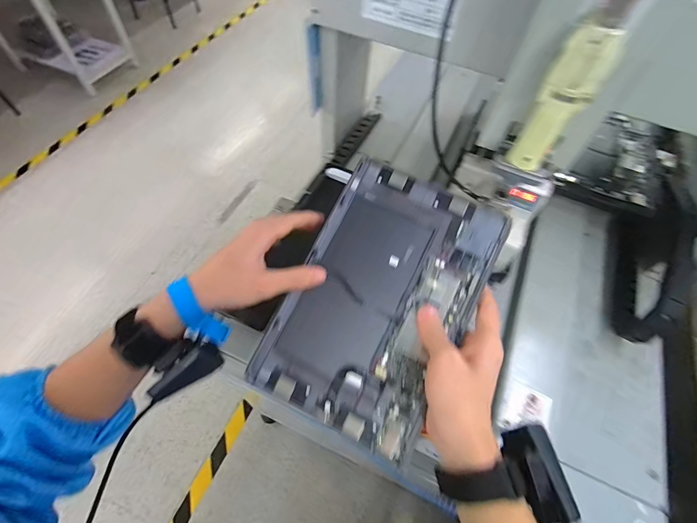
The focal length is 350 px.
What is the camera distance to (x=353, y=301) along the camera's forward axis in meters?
0.344

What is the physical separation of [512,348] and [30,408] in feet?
1.735

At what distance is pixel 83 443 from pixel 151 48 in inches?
85.36

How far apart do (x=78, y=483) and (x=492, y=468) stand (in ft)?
1.211

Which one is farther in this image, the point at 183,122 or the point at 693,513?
the point at 183,122

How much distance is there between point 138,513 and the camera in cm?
88.5

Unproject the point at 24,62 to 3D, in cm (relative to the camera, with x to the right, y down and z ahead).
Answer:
(-158.1, -97.4, 171.4)

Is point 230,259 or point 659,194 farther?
point 659,194

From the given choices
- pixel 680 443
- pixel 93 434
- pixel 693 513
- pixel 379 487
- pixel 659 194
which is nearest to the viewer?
pixel 93 434

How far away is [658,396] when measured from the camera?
0.483 m

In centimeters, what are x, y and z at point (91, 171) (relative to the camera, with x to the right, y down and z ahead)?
(-110.1, -38.4, 150.6)

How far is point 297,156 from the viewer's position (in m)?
1.432

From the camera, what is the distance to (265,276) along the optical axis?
33.5cm

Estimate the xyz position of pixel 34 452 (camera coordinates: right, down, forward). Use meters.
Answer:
(-0.240, 0.146, 0.268)

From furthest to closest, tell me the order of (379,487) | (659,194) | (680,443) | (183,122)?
1. (183,122)
2. (379,487)
3. (659,194)
4. (680,443)

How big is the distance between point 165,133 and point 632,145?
1.723 metres

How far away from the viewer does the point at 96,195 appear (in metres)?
1.504

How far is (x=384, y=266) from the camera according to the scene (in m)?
0.352

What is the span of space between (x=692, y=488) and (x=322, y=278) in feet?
1.668

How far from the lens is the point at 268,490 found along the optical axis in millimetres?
951

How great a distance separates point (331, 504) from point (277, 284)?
2.878ft

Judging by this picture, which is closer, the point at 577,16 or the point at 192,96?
the point at 577,16

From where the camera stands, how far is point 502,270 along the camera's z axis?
1.752 feet
